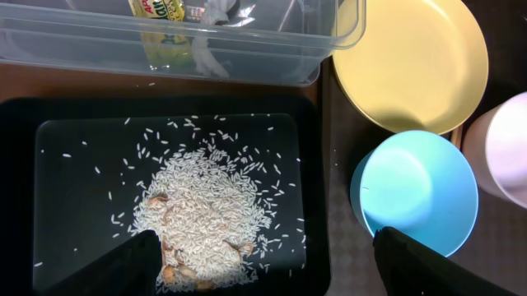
sideways move needed to align with the black tray at (x=25, y=112), in centimeters? Number only. Count left as positive. Answer: +20.4
Along the approach axis only, how far from the fingertips to the black tray at (x=25, y=112), in centimeters? Number only. Answer: 14.4
What vertical jog, in the gripper frame, puts the fingertips in line with the black tray at (x=25, y=112), in centimeters? Number only. Count up as positive. Answer: +0.1
